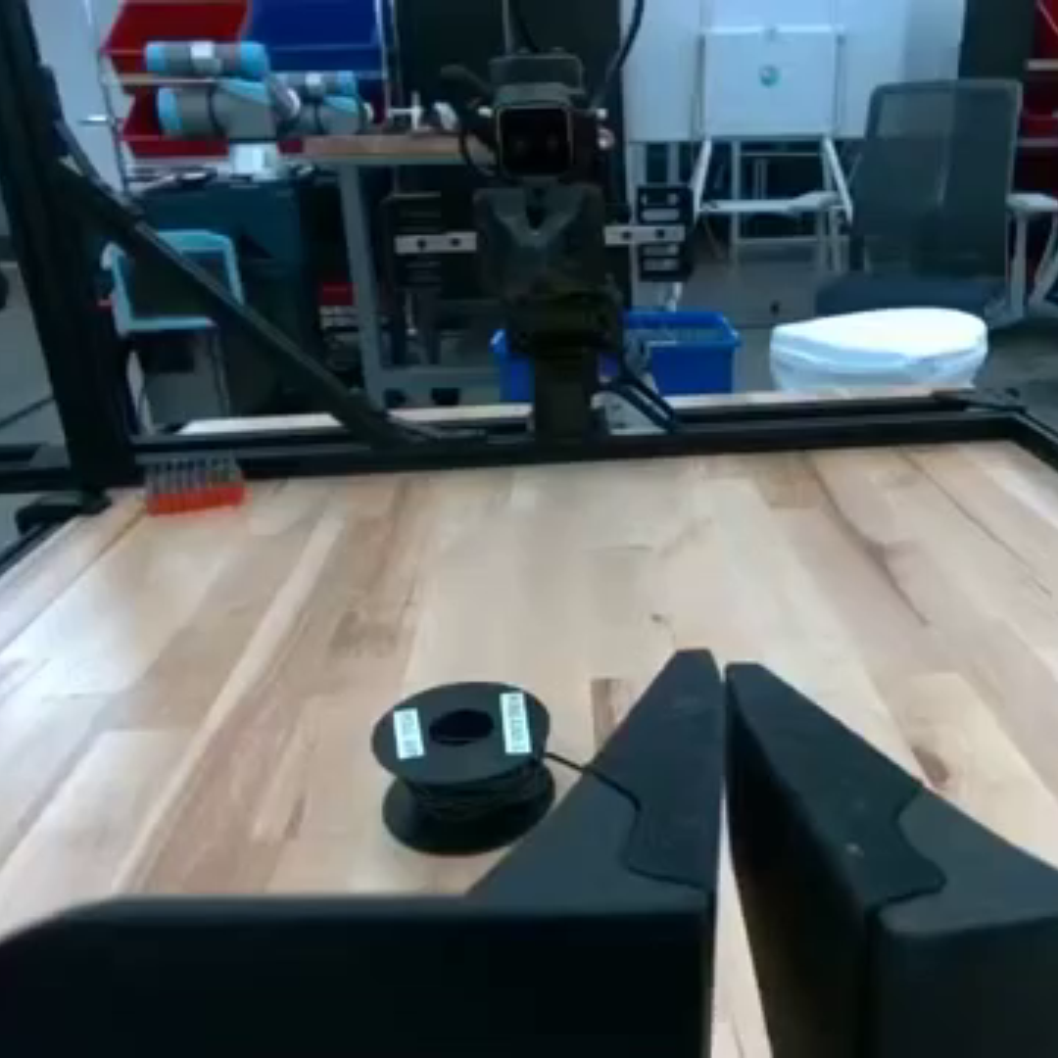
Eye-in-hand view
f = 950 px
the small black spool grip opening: 53 millimeters.
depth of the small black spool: 342 millimeters.
